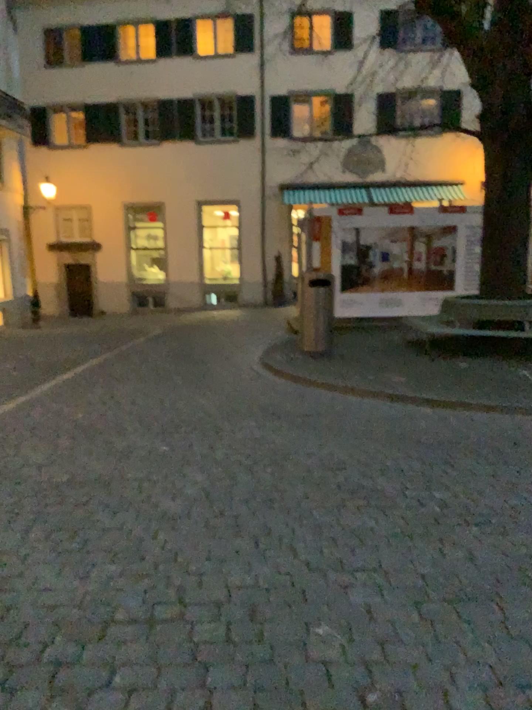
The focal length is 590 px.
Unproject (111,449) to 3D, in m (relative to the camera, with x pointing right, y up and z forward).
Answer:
(-1.17, -0.78, 4.52)

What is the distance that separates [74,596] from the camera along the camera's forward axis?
100 inches

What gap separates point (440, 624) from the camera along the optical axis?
2305 millimetres

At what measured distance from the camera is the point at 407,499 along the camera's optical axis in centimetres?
352

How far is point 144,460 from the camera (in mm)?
4277

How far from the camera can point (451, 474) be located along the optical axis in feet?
12.8

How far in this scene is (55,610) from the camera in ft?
8.04

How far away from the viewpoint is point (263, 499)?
3.56 meters

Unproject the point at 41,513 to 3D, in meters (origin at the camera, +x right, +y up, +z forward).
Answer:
(-1.28, -0.95, 3.42)

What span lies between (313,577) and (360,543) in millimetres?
409

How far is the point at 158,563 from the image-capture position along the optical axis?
281 cm

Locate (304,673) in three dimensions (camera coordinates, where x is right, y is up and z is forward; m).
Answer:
(0.14, -1.12, 2.03)

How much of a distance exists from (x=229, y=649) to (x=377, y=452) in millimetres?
2421

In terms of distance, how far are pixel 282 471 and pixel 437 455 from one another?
115 centimetres

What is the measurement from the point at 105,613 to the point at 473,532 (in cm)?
186

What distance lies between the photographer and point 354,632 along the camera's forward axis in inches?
89.0
